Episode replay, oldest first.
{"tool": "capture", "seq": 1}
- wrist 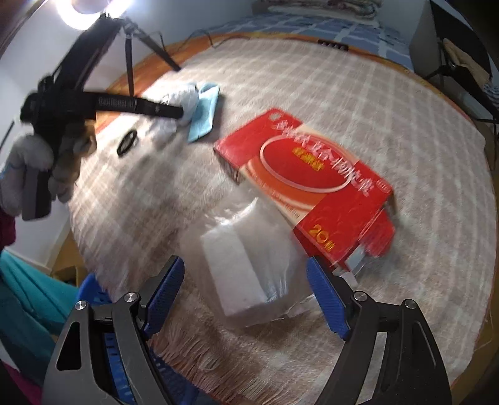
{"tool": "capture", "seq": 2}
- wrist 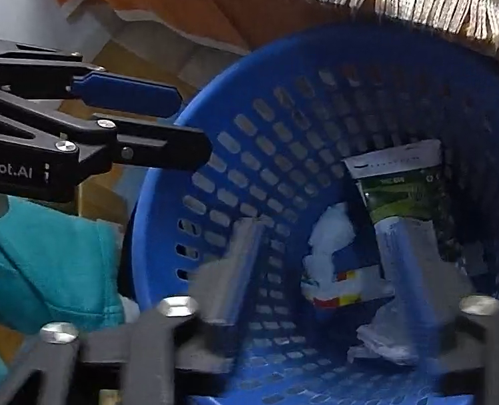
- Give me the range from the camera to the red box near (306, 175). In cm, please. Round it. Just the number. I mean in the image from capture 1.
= 13
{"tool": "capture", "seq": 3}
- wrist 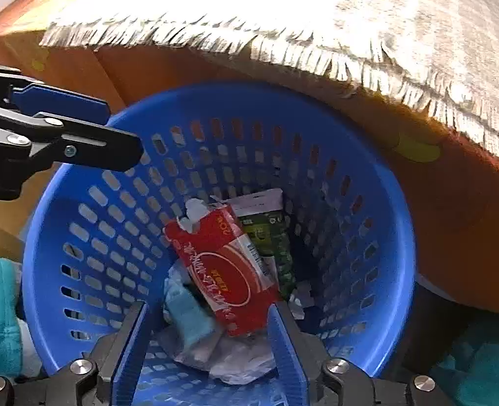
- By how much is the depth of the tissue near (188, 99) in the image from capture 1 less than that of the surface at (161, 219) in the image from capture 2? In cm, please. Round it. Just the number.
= 9
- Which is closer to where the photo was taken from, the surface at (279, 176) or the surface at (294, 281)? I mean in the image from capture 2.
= surface at (279, 176)
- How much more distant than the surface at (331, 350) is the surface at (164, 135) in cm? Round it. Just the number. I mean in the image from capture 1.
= 11
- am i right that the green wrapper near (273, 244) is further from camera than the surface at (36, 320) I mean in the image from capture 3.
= Yes.
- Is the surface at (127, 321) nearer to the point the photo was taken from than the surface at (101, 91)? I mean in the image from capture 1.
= Yes.
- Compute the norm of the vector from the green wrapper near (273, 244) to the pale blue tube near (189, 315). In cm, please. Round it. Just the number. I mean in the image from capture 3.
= 13
